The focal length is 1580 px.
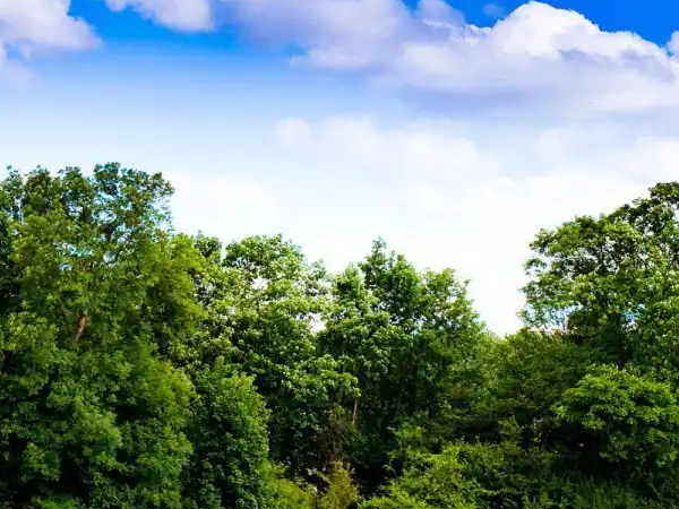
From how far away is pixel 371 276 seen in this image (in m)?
53.4

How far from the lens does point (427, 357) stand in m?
52.4

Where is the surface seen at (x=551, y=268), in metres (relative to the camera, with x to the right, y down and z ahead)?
(6.20, 0.43, 49.30)

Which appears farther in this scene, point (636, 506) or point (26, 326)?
point (636, 506)

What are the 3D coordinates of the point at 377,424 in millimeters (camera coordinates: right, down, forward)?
(1132, 5456, 51618)

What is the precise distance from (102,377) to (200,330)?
23.5 ft

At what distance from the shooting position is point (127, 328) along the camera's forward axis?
132 feet

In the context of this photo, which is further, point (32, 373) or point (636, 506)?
point (636, 506)

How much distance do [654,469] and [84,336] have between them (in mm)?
16051

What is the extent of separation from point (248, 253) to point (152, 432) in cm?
1410

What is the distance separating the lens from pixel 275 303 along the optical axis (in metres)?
49.3

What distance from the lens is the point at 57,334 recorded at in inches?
1532

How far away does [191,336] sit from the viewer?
4363 cm

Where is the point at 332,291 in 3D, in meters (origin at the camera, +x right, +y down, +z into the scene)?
(-0.30, 1.23, 53.24)

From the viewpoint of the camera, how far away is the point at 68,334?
39523 mm

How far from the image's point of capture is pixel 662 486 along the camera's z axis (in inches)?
1757

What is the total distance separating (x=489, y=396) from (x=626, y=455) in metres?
5.37

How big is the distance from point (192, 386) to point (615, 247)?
48.1 feet

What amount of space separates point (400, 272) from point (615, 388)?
36.4 ft

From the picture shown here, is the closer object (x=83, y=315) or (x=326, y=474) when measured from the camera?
(x=83, y=315)

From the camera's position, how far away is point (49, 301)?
38.3 m
